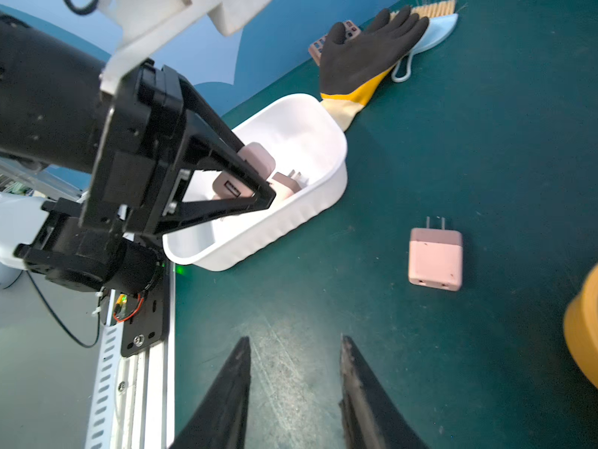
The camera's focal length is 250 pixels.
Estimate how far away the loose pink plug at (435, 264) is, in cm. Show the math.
Real size ≈ 5.0 cm
Endpoints: (435, 287), (436, 229)
Size in the image = √((436 − 435)² + (287 − 229)²) = 58 px
Distance = focal length × real size ÷ size in the image = 250 × 5.0 ÷ 58 = 21.6 cm
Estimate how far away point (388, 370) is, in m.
0.220
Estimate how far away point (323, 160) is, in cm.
35.0
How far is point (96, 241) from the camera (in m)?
0.292
